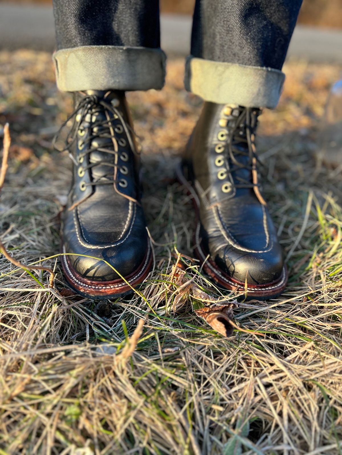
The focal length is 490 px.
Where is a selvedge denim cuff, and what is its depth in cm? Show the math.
Position in the image: (109, 68)
Opposite edges: (56, 68), (164, 68)
Size in the image = 164 - 56 = 108 px
Actual size ~ 14.2 cm
Depth = focal length * actual size / size in the image = 490 * 14.2 / 108 = 64.4 cm
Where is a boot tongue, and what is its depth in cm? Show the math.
Position in the image: (99, 131)
Opposite edges: (100, 90), (101, 177)
Size in the image = sqrt((101 - 100)**2 + (177 - 90)**2) = 87 px
Actual size ~ 12.0 cm
Depth = focal length * actual size / size in the image = 490 * 12.0 / 87 = 67.6 cm
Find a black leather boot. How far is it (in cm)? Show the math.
Position in the image: (103, 200)
Opposite edges: (98, 91), (107, 297)
Size in the image = sqrt((107 - 98)**2 + (297 - 91)**2) = 206 px
Actual size ~ 27.6 cm
Depth = focal length * actual size / size in the image = 490 * 27.6 / 206 = 65.7 cm
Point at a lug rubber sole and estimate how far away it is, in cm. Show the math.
Position in the image: (215, 269)
Opposite edges: (176, 170), (262, 299)
Size in the image = sqrt((262 - 176)**2 + (299 - 170)**2) = 155 px
Actual size ~ 20.1 cm
Depth = focal length * actual size / size in the image = 490 * 20.1 / 155 = 63.5 cm
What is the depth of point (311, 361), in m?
0.555
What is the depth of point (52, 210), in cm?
75.2
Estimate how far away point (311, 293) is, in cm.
63.8
